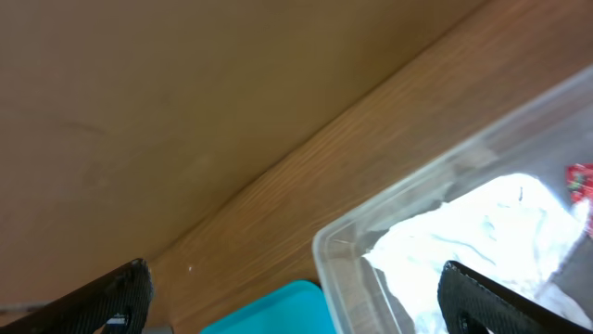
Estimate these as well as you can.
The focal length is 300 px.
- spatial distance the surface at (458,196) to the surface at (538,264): 3.7 inches
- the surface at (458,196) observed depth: 12.9 inches
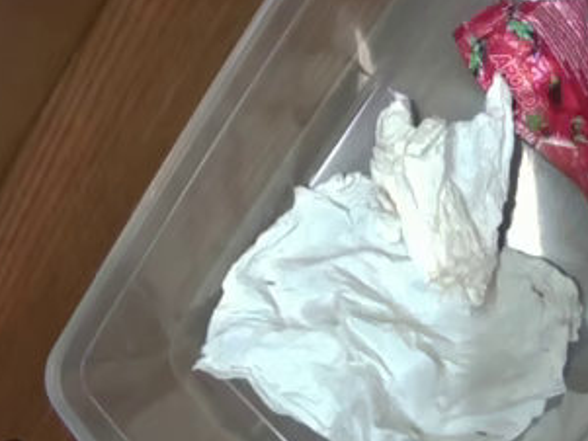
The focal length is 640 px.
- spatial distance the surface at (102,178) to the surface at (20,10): 4.2 inches
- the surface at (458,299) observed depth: 10.7 inches
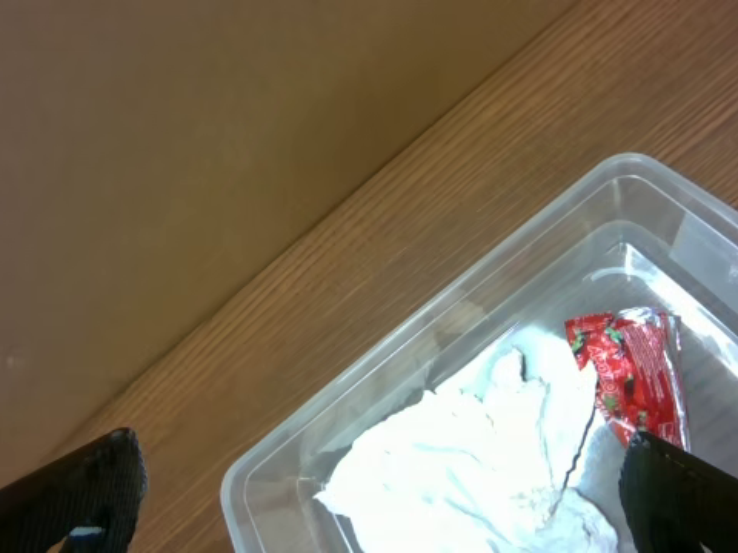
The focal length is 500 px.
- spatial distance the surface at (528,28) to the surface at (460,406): 12.7 inches
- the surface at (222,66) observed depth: 12.6 inches
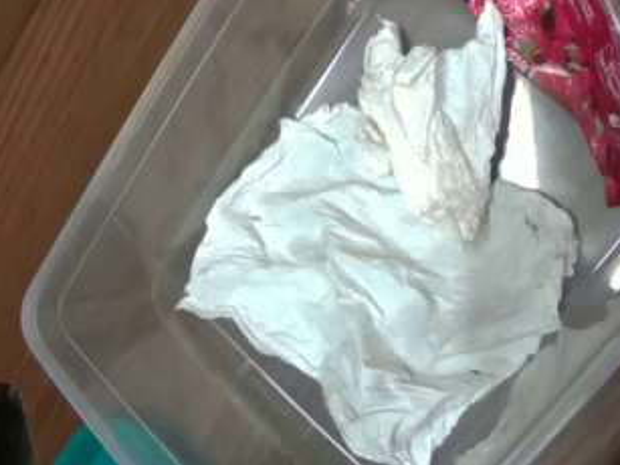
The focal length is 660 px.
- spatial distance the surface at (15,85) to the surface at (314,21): 8.7 inches
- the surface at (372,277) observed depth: 12.0 inches
